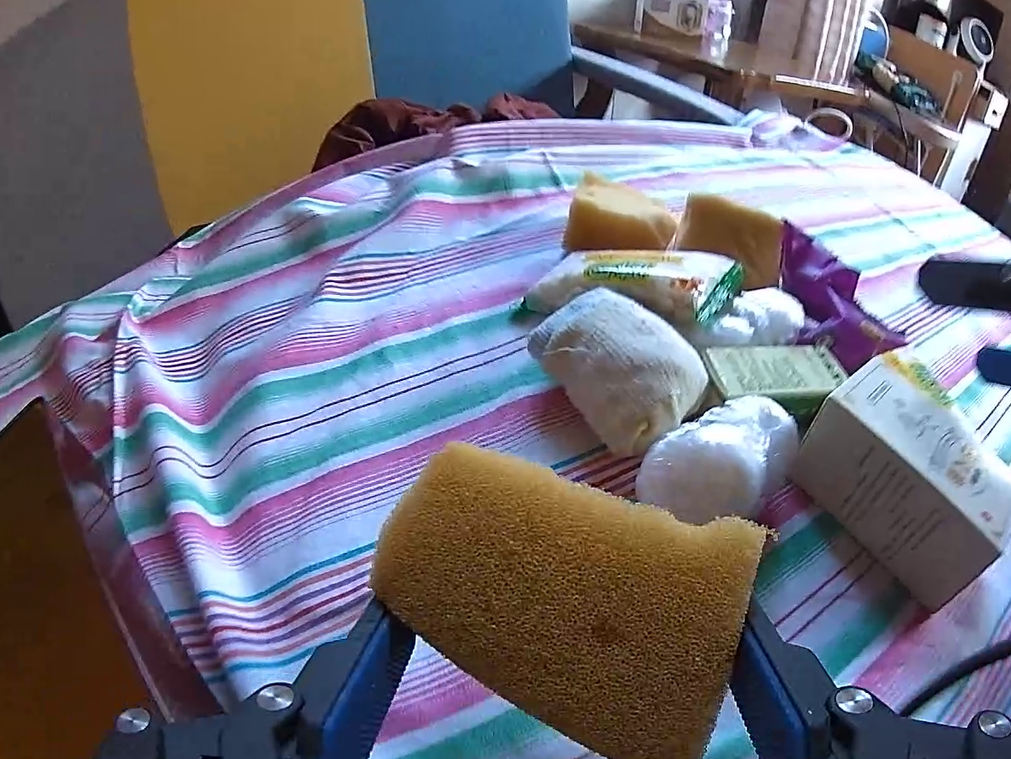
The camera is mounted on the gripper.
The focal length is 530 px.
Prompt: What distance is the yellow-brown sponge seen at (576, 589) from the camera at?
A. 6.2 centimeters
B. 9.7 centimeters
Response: B.

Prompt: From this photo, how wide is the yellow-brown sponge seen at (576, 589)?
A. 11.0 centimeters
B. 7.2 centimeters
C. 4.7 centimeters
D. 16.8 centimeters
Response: C.

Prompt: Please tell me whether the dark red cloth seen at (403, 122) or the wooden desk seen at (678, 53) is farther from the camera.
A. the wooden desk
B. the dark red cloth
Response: A.

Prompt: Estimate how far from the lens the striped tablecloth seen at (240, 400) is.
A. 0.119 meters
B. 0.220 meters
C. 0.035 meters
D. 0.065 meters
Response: B.

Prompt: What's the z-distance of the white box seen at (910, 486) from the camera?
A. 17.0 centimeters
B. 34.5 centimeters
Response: A.

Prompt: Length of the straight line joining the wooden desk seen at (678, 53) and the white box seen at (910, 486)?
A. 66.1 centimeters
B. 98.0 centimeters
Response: B.

